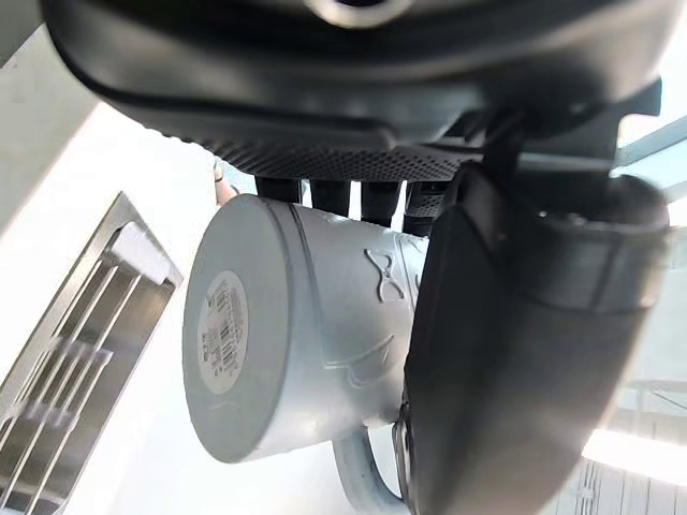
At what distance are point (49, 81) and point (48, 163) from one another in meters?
0.05

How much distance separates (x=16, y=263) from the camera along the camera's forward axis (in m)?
0.18

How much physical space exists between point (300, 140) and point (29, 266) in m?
0.23

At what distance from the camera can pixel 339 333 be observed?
77mm

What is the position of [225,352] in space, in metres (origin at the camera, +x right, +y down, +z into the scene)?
(-0.037, 0.022, 0.088)

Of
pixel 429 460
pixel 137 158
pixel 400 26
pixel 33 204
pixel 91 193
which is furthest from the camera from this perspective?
pixel 137 158

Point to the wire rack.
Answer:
(64, 365)

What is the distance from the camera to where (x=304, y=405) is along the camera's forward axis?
0.241 ft

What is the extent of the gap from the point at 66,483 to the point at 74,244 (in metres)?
0.43

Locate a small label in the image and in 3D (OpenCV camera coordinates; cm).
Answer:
(224, 332), at (-3.8, 1.7, 9.0)

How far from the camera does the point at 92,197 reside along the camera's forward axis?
224 millimetres

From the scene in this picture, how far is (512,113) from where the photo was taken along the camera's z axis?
1.84 inches

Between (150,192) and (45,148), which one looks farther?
(150,192)

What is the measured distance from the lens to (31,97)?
18.2 cm

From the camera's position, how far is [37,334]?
0.22 meters

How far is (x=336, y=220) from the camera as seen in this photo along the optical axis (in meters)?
0.09

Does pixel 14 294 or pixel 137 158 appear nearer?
pixel 14 294

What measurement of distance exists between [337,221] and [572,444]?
0.07 m

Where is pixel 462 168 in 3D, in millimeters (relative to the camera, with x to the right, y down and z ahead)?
(17, -18, 54)
